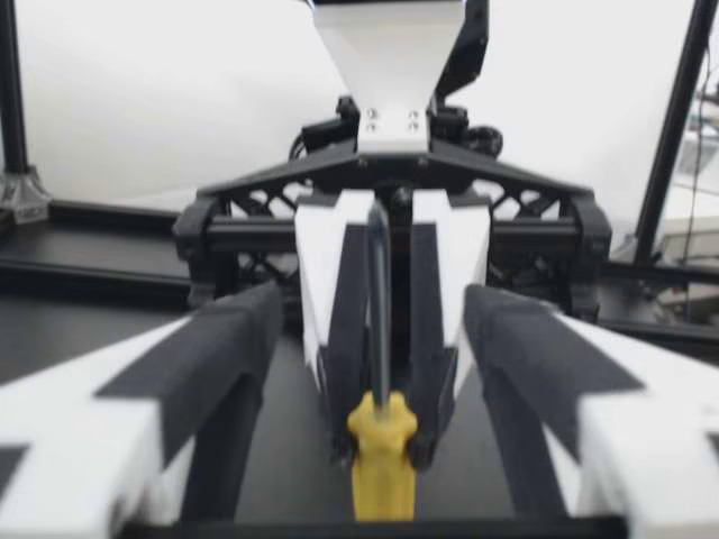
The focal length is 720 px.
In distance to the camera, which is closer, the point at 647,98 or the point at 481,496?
the point at 481,496

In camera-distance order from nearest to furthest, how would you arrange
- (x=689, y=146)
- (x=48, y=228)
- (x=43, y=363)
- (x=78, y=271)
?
(x=43, y=363) < (x=78, y=271) < (x=48, y=228) < (x=689, y=146)

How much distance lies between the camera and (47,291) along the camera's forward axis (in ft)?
2.195

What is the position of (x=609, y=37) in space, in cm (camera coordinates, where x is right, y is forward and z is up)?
(25.6, 80.6, 25.7)

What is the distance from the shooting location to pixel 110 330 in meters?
0.619

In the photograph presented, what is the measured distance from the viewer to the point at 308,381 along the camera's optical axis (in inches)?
22.90

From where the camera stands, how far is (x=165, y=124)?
2.882 ft

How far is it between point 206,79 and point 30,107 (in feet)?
0.658

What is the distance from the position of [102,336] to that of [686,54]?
63.9cm

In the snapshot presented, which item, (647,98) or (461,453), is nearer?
(461,453)

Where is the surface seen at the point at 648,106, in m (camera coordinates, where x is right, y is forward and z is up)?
(0.305, 0.817, 0.183)

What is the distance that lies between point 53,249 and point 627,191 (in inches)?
25.70

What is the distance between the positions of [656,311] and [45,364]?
1.939 feet

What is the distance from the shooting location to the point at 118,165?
88.2 centimetres

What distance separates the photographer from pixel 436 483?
486mm

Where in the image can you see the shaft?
(379, 292)

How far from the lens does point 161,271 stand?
0.730 meters

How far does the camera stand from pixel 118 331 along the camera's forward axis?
24.34 inches
